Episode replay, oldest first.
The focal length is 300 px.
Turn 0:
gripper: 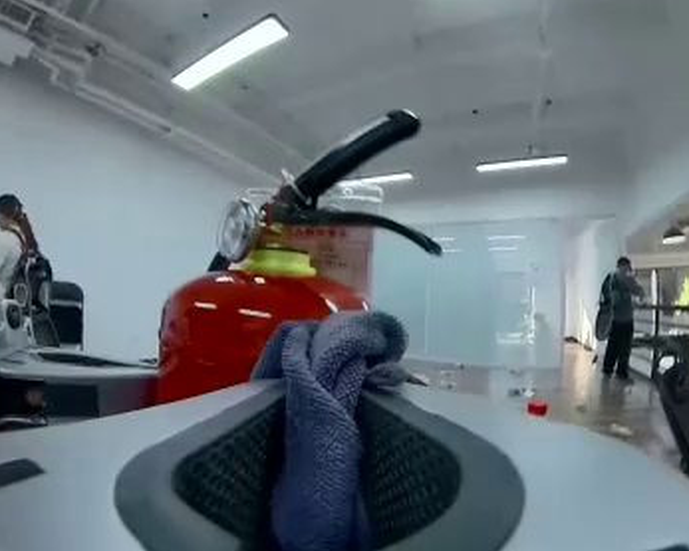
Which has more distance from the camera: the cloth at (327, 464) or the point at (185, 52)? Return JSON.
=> {"answer": "point at (185, 52)"}
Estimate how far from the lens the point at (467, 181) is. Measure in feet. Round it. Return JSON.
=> {"answer_ft": 16}
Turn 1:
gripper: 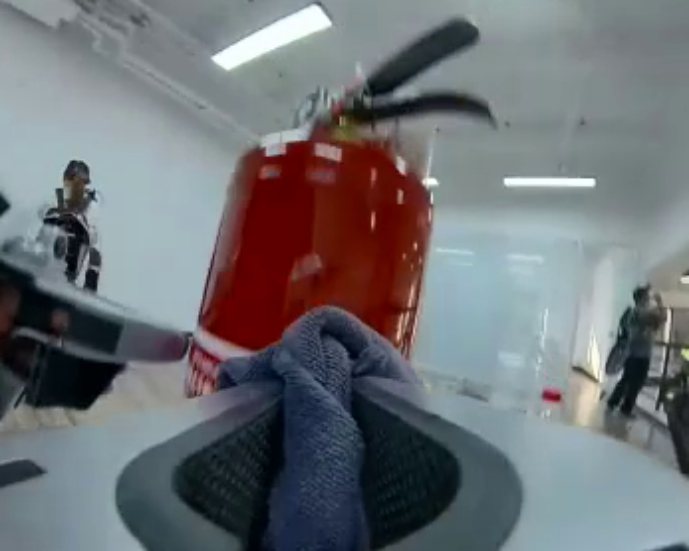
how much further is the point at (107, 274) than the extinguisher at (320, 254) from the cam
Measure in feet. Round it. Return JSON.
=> {"answer_ft": 9}
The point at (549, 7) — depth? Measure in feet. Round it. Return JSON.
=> {"answer_ft": 6}
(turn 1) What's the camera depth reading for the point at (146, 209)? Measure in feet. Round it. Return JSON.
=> {"answer_ft": 10}
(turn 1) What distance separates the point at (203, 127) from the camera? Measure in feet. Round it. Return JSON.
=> {"answer_ft": 12}
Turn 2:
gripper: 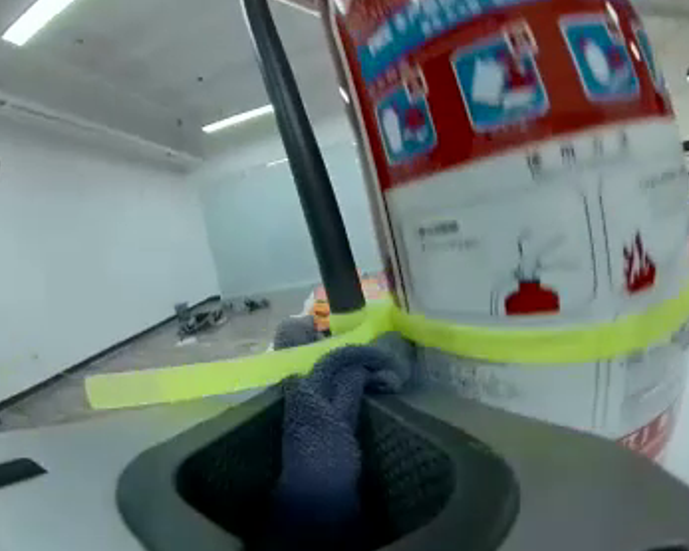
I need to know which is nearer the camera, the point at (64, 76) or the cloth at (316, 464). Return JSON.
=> {"answer": "cloth at (316, 464)"}
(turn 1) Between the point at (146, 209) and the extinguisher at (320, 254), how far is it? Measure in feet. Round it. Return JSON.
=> {"answer_ft": 12}
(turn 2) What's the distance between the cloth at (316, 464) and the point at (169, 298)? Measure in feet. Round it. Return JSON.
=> {"answer_ft": 17}
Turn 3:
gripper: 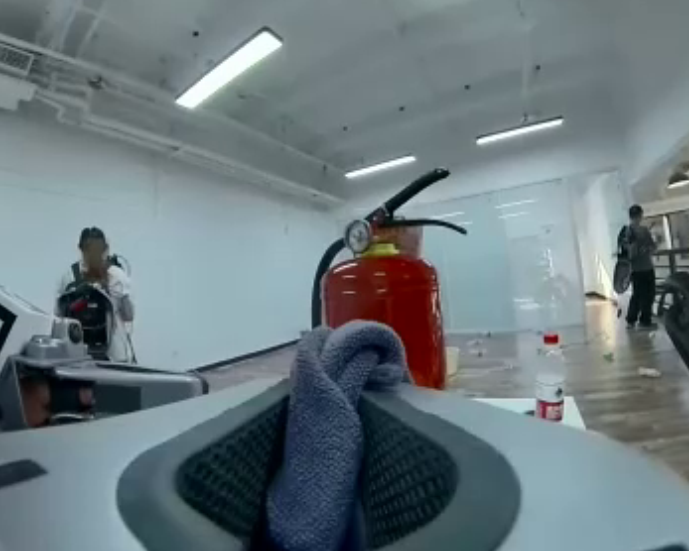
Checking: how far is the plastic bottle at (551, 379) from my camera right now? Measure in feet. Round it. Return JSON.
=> {"answer_ft": 2}
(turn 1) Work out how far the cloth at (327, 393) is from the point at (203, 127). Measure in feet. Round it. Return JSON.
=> {"answer_ft": 14}
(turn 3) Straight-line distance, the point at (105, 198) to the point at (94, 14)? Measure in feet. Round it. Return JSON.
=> {"answer_ft": 6}
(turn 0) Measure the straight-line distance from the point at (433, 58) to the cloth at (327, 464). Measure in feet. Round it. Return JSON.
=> {"answer_ft": 13}
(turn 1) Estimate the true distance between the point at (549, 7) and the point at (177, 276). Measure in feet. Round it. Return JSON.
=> {"answer_ft": 16}
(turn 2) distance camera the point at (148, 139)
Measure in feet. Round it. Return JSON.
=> {"answer_ft": 13}
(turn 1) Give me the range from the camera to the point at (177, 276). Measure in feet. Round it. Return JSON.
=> {"answer_ft": 12}
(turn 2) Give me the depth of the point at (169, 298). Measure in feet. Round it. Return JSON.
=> {"answer_ft": 15}
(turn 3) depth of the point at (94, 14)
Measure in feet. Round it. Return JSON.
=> {"answer_ft": 5}
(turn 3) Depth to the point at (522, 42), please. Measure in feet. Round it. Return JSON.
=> {"answer_ft": 9}
